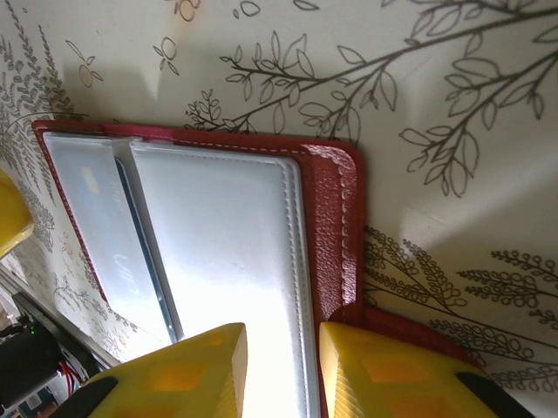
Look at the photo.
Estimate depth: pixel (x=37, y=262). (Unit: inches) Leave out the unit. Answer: 12
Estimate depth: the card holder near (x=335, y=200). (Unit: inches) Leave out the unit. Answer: 3
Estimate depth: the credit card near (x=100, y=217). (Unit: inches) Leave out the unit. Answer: 6
